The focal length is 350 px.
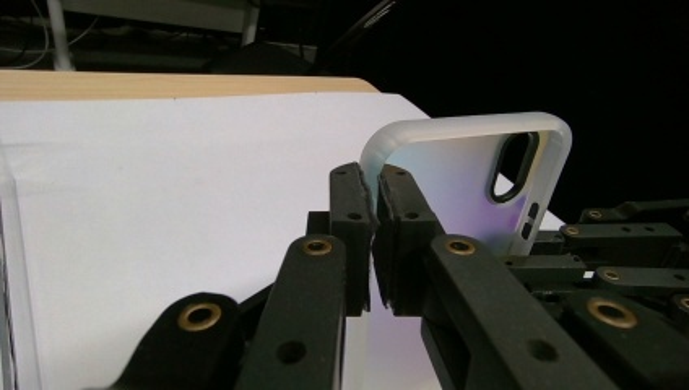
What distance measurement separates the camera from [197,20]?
1537 millimetres

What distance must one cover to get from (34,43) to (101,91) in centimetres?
155.5

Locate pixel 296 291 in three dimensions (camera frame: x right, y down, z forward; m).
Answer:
(-0.008, 0.017, 0.062)

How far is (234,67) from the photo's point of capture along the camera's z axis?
3.117 feet

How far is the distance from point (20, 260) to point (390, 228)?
0.254 m

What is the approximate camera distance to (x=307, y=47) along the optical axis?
2359 millimetres

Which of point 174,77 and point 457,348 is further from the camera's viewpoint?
point 174,77

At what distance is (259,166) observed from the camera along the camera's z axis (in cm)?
36.4

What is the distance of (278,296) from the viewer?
0.198 feet

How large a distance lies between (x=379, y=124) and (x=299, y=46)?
193.2cm

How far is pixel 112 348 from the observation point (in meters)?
0.200

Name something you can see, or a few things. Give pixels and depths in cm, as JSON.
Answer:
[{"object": "case", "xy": [463, 174], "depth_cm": 15.6}]

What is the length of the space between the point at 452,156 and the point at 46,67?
5.995ft

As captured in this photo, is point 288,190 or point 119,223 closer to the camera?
point 119,223

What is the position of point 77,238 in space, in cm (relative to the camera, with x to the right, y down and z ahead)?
(-18.4, 3.0, 24.2)

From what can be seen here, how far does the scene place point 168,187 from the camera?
11.90 inches

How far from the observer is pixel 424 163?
0.143 metres

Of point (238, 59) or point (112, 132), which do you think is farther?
point (238, 59)
